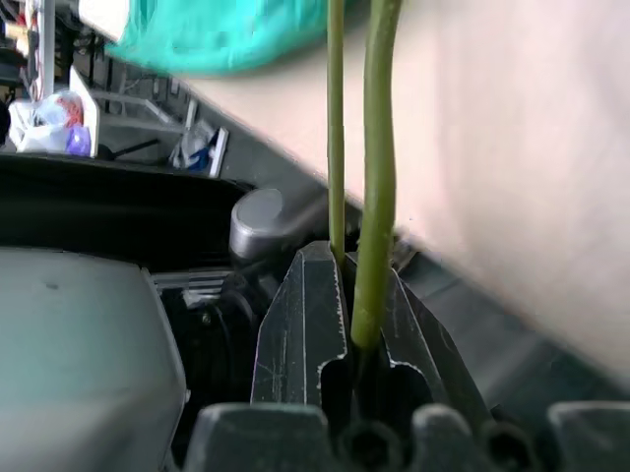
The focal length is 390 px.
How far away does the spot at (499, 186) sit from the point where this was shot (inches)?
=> 4.0 in
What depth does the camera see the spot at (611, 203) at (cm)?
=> 8.3 cm
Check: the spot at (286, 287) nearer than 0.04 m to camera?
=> No
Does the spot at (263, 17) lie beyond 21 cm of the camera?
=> No
